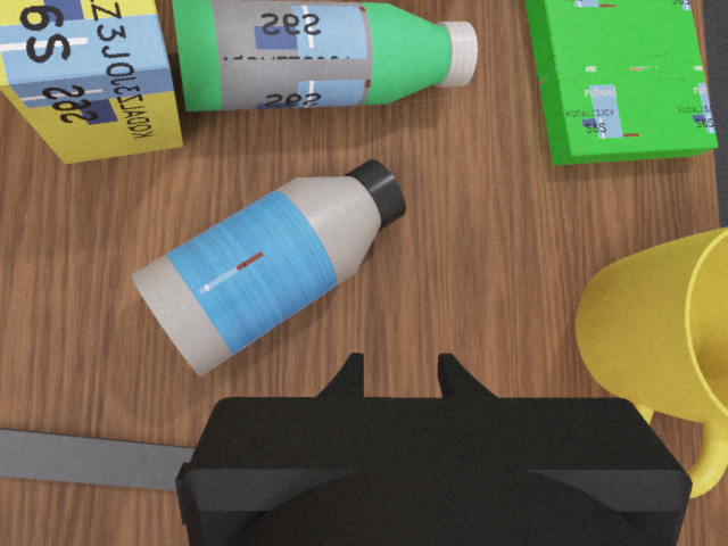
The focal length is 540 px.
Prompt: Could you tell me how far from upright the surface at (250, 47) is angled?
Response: 72°

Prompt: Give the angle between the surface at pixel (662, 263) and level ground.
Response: 88°

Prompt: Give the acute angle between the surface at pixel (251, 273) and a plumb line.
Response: 86°

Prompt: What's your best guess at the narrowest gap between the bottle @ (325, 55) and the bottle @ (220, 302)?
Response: 29 mm

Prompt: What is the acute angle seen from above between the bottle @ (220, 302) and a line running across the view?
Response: 35°

